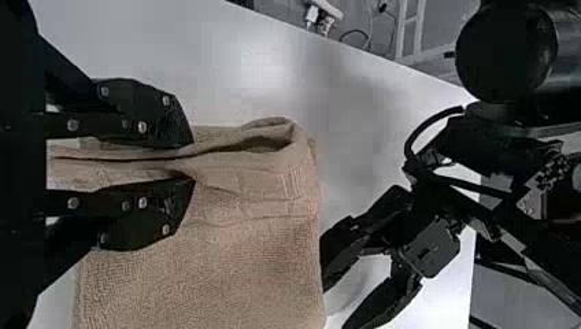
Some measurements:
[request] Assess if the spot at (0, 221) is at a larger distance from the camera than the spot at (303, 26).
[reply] No.
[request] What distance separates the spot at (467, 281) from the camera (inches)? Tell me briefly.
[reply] 18.2 inches.
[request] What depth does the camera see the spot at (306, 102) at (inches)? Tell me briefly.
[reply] Approximately 12.0 inches.
